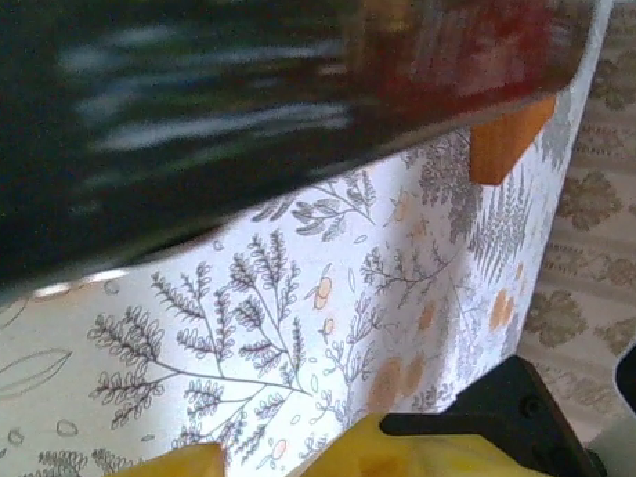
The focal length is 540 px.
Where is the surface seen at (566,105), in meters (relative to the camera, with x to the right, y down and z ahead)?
(0.234, -0.124, 0.518)

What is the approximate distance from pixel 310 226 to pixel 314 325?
0.04 m

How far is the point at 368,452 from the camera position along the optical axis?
110mm

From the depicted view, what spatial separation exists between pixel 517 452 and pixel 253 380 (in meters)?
0.10

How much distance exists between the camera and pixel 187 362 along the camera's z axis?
0.16 meters

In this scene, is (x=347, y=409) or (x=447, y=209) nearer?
(x=347, y=409)

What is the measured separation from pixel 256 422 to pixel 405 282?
4.84 inches

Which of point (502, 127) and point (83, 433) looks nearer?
point (83, 433)

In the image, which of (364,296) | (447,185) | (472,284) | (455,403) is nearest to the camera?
(455,403)

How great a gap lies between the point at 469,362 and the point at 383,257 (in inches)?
8.80

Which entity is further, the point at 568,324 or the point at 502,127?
the point at 568,324

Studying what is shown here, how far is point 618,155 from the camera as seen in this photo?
0.62 meters

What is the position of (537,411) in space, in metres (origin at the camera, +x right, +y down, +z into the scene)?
(0.059, 0.047, 0.144)

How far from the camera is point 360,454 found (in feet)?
0.36

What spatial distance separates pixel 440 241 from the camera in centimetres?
31.8

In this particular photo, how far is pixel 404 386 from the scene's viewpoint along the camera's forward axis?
0.32 m

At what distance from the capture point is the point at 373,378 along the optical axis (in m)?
0.28

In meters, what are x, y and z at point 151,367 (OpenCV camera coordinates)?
(-0.047, 0.036, 0.150)

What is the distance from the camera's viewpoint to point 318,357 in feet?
0.75

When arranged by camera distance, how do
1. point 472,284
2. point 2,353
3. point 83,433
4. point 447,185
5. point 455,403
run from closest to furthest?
1. point 2,353
2. point 83,433
3. point 455,403
4. point 447,185
5. point 472,284

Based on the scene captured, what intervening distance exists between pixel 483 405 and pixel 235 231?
91mm

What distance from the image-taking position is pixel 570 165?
25.39 inches

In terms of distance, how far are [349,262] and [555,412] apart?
109mm
